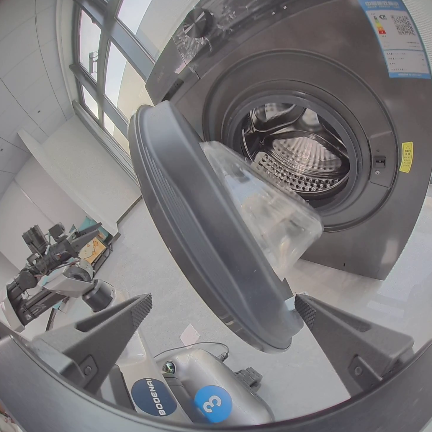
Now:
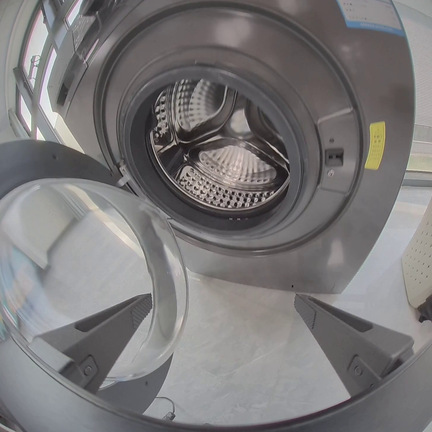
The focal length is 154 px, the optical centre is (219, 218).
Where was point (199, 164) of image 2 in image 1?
[272, 150]
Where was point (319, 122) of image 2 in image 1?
[370, 138]
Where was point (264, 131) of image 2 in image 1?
[330, 129]
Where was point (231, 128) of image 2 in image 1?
[303, 121]
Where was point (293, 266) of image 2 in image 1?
[346, 244]
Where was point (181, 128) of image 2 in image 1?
[258, 119]
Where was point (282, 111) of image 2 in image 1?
[346, 130]
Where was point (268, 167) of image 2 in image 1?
[333, 157]
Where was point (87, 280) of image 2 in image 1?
[157, 246]
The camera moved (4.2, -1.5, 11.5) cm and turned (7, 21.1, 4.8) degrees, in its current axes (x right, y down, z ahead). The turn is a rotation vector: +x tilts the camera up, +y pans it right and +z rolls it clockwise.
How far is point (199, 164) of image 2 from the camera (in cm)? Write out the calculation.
In image 1: (272, 150)
Lens distortion: too large to triangulate
Depth by eye ≈ 56.7 cm
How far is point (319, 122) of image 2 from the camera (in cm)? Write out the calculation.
In image 1: (370, 138)
Lens distortion: too large to triangulate
Depth by eye ≈ 12.3 cm
